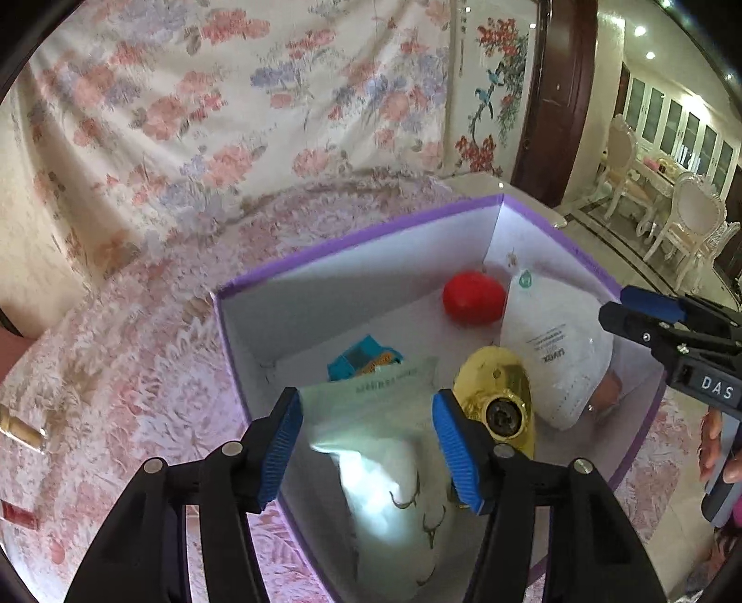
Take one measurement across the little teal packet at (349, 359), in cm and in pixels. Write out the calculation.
Real span ≈ 5.0 cm
Edge pixels: (327, 367), (389, 347)
Apparent span = √((389 - 327)² + (367 - 347)²) = 65 px
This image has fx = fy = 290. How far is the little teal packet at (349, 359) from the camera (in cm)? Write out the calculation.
Depth = focal length × real span / apparent span = 290 × 5.0 / 65 = 22.3 cm
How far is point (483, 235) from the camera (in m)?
0.289
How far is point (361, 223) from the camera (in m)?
0.423
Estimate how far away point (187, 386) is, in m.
0.258
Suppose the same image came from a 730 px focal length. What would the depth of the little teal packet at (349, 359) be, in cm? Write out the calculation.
Depth = focal length × real span / apparent span = 730 × 5.0 / 65 = 56.2 cm
